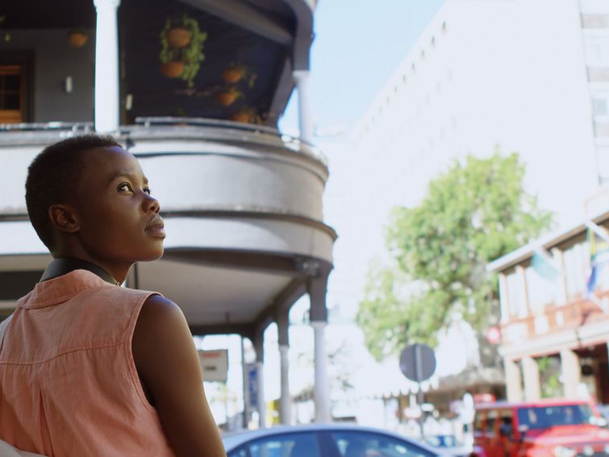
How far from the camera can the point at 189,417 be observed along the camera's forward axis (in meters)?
1.87

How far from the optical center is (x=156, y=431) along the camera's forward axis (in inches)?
73.6

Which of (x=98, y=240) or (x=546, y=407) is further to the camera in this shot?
(x=546, y=407)

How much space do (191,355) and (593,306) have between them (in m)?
36.2

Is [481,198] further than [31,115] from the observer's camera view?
Yes

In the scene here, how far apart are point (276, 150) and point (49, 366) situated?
11409mm

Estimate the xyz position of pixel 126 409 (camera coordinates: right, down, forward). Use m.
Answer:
(-0.29, 0.30, 1.85)

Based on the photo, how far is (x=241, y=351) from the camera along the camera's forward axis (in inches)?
983

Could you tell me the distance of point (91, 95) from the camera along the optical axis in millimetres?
15420

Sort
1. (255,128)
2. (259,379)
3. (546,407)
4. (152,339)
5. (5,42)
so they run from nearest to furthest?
(152,339) < (255,128) < (5,42) < (546,407) < (259,379)

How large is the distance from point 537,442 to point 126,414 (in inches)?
636

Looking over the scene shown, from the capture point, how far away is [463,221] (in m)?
47.3

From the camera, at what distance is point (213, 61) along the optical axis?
18.1 m

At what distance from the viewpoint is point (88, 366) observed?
74.0 inches

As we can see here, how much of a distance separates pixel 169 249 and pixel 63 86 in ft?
12.8

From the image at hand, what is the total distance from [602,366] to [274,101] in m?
24.9

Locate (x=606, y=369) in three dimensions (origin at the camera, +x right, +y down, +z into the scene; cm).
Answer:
(1081, 503, 4066)

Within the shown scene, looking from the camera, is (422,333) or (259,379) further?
(422,333)

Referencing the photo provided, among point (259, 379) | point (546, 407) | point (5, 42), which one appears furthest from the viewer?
point (259, 379)

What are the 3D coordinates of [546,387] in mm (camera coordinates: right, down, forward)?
(9602, 6327, 45151)

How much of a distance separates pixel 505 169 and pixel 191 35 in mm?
33671

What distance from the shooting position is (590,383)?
4190 centimetres

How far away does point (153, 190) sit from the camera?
1312cm
